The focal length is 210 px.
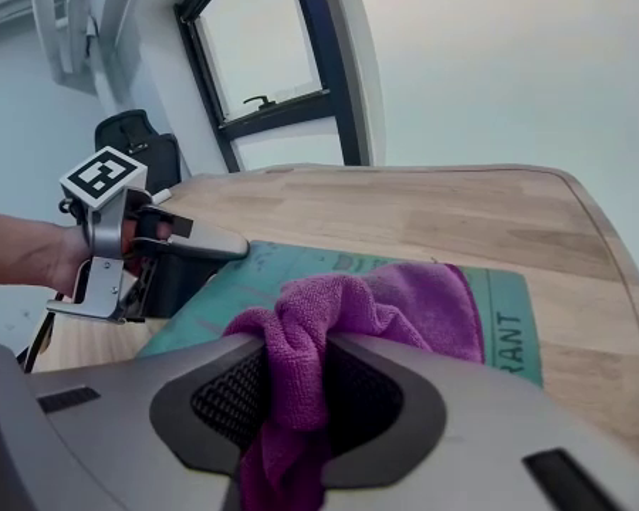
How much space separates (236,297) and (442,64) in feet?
2.66

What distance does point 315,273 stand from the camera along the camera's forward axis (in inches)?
7.06

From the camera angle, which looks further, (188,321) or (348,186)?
(348,186)

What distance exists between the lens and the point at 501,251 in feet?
0.59

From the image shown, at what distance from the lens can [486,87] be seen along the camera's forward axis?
43.1cm

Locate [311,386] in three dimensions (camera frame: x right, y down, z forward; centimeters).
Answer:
(-0.3, 5.8, 8.8)

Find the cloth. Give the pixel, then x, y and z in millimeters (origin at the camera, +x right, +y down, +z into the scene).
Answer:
(344, 325), at (12, 35, 104)

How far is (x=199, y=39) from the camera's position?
74.0 centimetres

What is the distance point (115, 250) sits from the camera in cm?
13.6

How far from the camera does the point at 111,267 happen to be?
0.14 meters

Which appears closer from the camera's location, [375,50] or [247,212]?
[247,212]

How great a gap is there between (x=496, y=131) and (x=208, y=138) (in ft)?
4.65

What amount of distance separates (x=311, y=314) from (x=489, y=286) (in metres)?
0.13

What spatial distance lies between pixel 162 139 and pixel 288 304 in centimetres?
126.8

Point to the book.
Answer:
(510, 331)

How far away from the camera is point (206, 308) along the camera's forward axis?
0.580 feet

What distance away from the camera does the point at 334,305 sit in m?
0.10

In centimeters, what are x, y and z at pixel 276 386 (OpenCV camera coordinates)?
(-1.8, 5.9, 8.9)

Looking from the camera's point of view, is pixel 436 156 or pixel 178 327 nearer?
pixel 178 327
